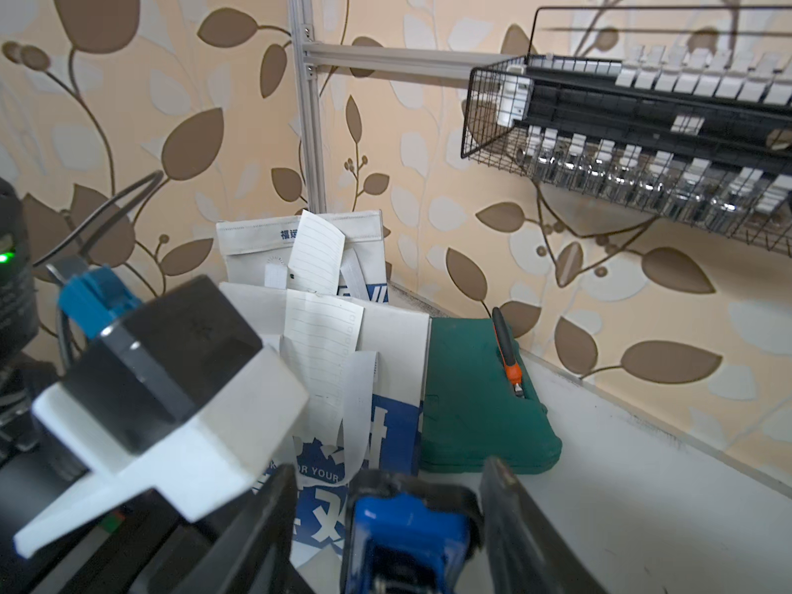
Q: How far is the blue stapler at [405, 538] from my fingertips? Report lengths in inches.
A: 0.8 inches
